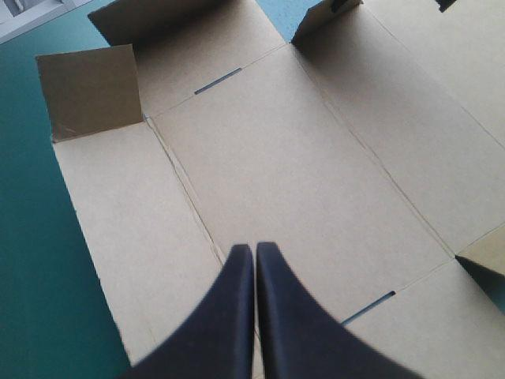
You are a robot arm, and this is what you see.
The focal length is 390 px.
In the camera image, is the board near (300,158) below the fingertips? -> No.
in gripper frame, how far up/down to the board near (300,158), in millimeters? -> Down by 62 mm.
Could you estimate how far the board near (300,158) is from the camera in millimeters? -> Roughly 412 mm.
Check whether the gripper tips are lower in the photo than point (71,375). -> No.
